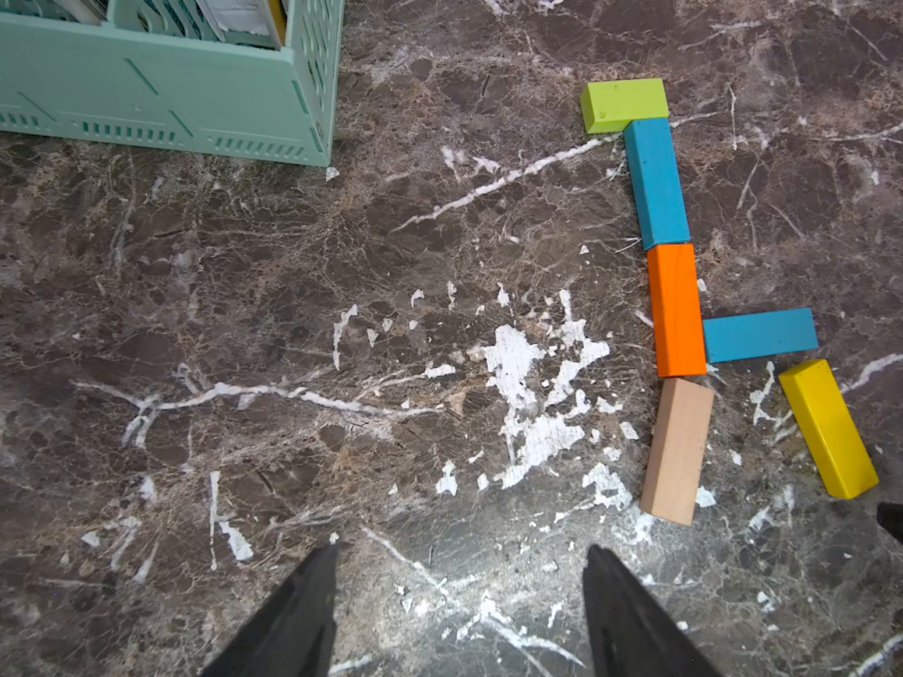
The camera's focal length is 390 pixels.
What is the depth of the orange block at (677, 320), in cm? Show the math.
Real span ~ 8.8 cm
Edge pixels: (670, 245), (683, 376)
Span in the image = sqrt((683 - 670)**2 + (376 - 245)**2) = 132 px
Depth = focal length * real span / span in the image = 390 * 8.8 / 132 = 26.0 cm
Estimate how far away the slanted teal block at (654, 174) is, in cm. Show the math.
Real span ~ 8.9 cm
Edge pixels: (644, 120), (667, 243)
Span in the image = sqrt((667 - 644)**2 + (243 - 120)**2) = 125 px
Depth = focal length * real span / span in the image = 390 * 8.9 / 125 = 27.8 cm
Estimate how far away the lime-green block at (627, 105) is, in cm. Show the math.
Real span ~ 6.4 cm
Edge pixels: (582, 109), (666, 102)
Span in the image = sqrt((666 - 582)**2 + (109 - 102)**2) = 84 px
Depth = focal length * real span / span in the image = 390 * 6.4 / 84 = 29.7 cm
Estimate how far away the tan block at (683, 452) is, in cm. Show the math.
Real span ~ 3.6 cm
Edge pixels: (651, 446), (703, 456)
Span in the image = sqrt((703 - 651)**2 + (456 - 446)**2) = 53 px
Depth = focal length * real span / span in the image = 390 * 3.6 / 53 = 26.5 cm
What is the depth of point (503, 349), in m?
0.276
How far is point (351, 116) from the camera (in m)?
0.281
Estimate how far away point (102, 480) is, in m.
0.239
